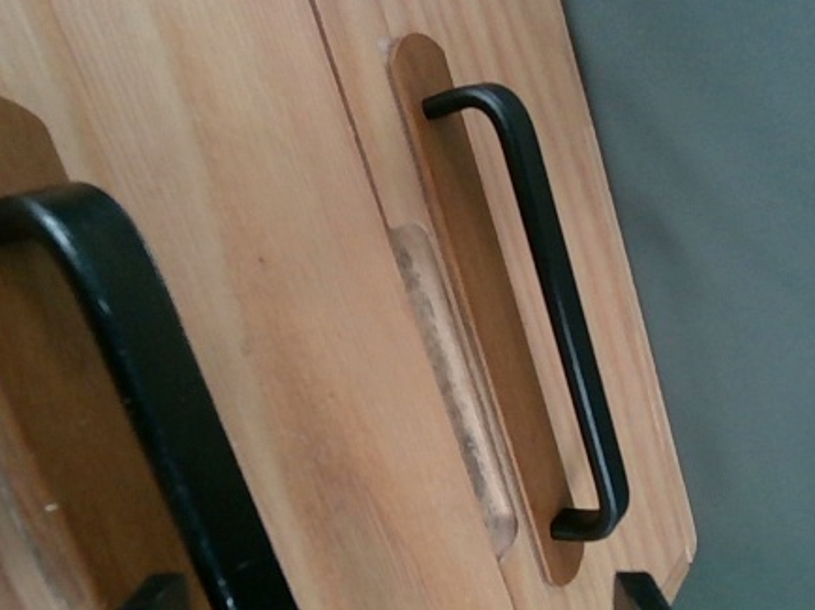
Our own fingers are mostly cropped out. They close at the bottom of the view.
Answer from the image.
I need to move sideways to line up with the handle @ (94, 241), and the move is 5 centimetres left.
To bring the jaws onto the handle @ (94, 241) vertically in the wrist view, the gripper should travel 7 centimetres up.
